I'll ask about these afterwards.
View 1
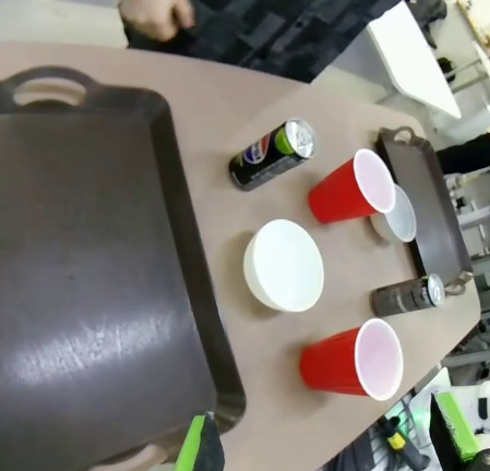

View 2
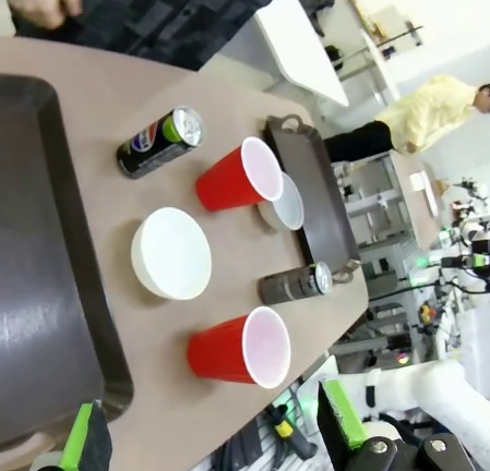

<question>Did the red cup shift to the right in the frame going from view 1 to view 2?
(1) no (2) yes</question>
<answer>(1)</answer>
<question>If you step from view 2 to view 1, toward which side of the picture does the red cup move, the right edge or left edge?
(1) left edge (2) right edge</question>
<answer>(2)</answer>
